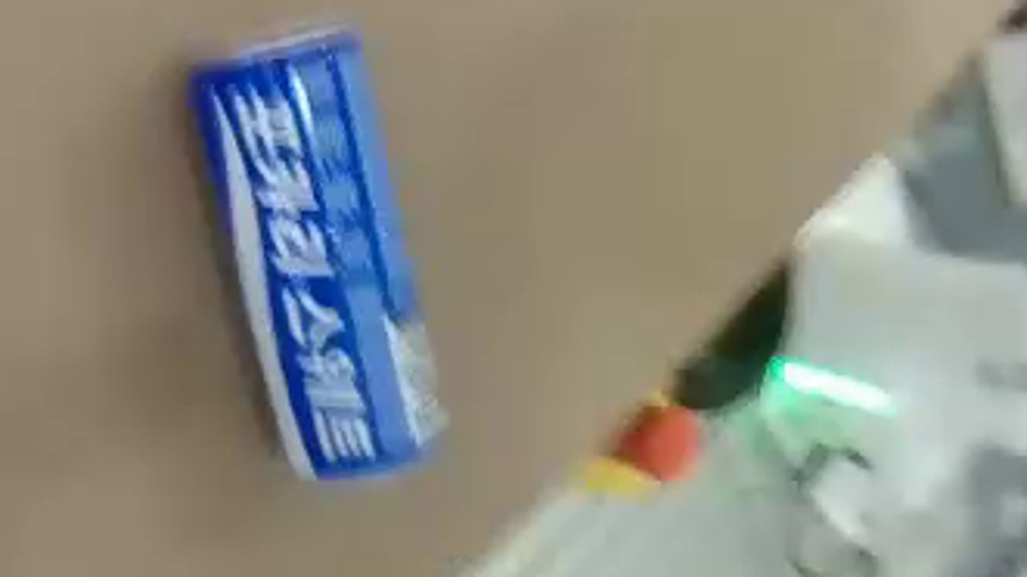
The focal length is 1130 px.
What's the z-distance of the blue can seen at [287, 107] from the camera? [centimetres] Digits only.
30.8
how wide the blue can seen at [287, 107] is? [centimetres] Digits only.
5.0
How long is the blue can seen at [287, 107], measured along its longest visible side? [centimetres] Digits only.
13.0
